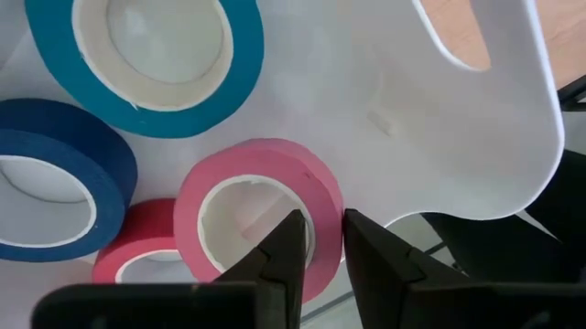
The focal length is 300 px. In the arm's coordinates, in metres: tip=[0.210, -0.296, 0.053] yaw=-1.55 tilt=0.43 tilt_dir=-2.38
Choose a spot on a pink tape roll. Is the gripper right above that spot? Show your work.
Pink tape roll: pixel (261, 215)
Going straight down, the gripper lands at: (322, 219)
Gap right in the picture ≈ -0.019 m
Gap up in the picture ≈ -0.017 m
Picture right, in the arm's axes = (cos(yaw), sin(yaw)) = (cos(-1.55), sin(-1.55)) = (0.021, -1.000)
Picture up, in the arm's axes = (-sin(yaw), cos(yaw)) = (1.000, 0.021)
Move = gap right × picture right + gap up × picture up = -0.019 × (0.021, -1.000) + (-0.017) × (1.000, 0.021) = (-0.017, 0.019) m
New position = tip + move = (0.210, -0.296) + (-0.017, 0.019) = (0.193, -0.277) m
Distance to move = √((-0.017)² + 0.019²) = 0.025 m
Lined up (within 0.02 m)? 0.025 ≥ 0.02, so no
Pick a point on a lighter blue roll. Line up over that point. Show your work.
Lighter blue roll: pixel (146, 63)
Going straight down, the gripper lands at: (322, 219)
Gap right in the picture ≈ -0.052 m
Gap up in the picture ≈ 0.045 m
Picture right, in the arm's axes = (cos(yaw), sin(yaw)) = (cos(-1.55), sin(-1.55)) = (0.021, -1.000)
Picture up, in the arm's axes = (-sin(yaw), cos(yaw)) = (1.000, 0.021)
Move = gap right × picture right + gap up × picture up = -0.052 × (0.021, -1.000) + 0.045 × (1.000, 0.021) = (0.044, 0.053) m
New position = tip + move = (0.210, -0.296) + (0.044, 0.053) = (0.254, -0.243) m
Distance to move = √(0.044² + 0.053²) = 0.069 m
Lined up to begin with (within 0.02 m)? 0.069 ≥ 0.02, so no
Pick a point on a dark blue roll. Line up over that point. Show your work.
Dark blue roll: pixel (55, 191)
Going straight down, the gripper lands at: (322, 219)
Gap right in the picture ≈ -0.101 m
Gap up in the picture ≈ -0.001 m
Picture right, in the arm's axes = (cos(yaw), sin(yaw)) = (cos(-1.55), sin(-1.55)) = (0.021, -1.000)
Picture up, in the arm's axes = (-sin(yaw), cos(yaw)) = (1.000, 0.021)
Move = gap right × picture right + gap up × picture up = -0.101 × (0.021, -1.000) + (-0.001) × (1.000, 0.021) = (-0.003, 0.101) m
New position = tip + move = (0.210, -0.296) + (-0.003, 0.101) = (0.207, -0.195) m
Distance to move = √((-0.003)² + 0.101²) = 0.101 m
Lined up to begin with (within 0.02 m)? 0.101 ≥ 0.02, so no
